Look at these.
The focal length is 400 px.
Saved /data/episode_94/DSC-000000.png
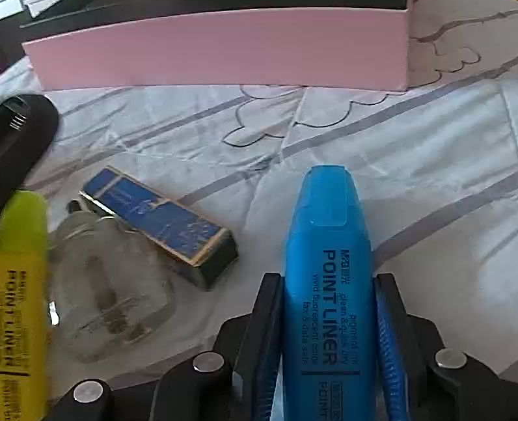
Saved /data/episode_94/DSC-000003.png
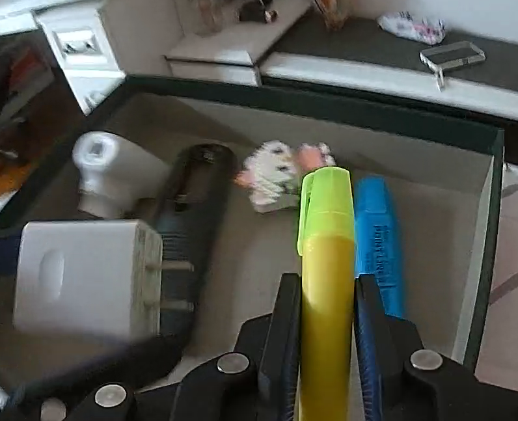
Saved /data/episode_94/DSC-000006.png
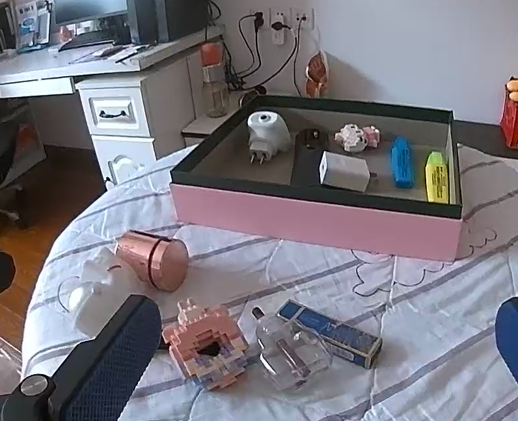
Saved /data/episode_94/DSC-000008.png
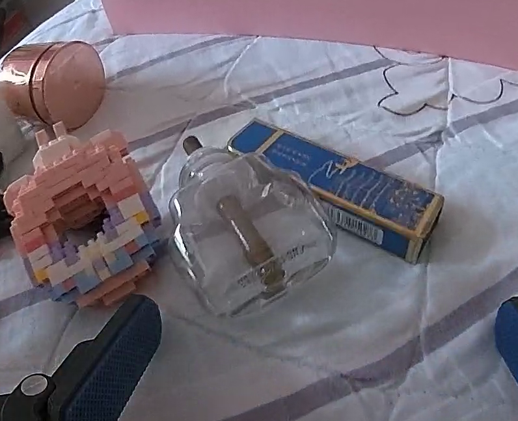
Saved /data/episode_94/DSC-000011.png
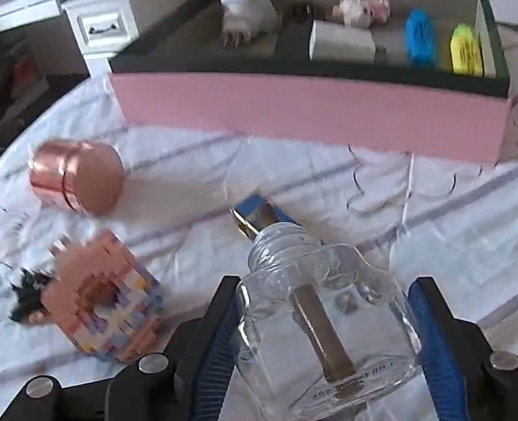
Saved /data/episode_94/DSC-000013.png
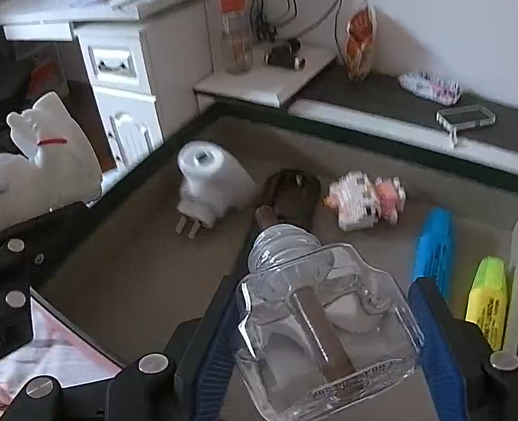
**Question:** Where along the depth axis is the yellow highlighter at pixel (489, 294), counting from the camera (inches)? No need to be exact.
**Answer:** Approx. 8 in.

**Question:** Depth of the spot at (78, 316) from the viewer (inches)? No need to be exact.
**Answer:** Approx. 10 in.

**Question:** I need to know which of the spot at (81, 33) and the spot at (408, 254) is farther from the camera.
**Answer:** The spot at (81, 33).

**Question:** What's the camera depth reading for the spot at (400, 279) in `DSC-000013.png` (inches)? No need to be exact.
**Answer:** Approx. 10 in.

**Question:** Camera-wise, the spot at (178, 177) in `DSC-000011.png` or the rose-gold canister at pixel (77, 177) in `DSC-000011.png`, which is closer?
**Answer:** The rose-gold canister at pixel (77, 177) in `DSC-000011.png`.

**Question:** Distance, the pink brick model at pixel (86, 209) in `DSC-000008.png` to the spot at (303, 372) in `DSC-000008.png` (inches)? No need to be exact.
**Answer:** Approx. 3 in.

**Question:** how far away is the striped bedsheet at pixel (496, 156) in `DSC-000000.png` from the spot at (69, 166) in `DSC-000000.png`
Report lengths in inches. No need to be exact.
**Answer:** Approx. 8 in.

